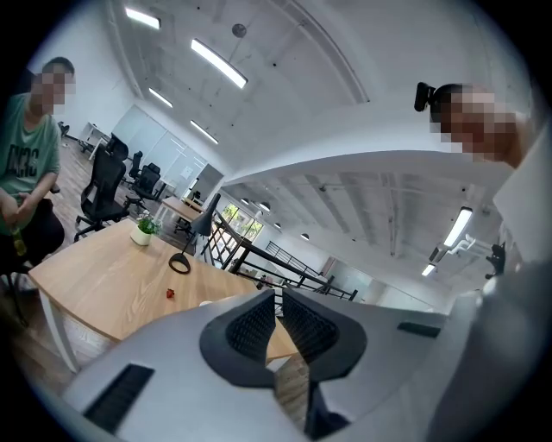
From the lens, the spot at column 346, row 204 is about 3.83 meters away.
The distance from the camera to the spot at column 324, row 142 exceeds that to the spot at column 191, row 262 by 0.58 meters.
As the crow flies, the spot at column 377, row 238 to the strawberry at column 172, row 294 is 5.70 meters.
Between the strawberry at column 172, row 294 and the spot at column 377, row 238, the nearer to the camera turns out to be the strawberry at column 172, row 294.
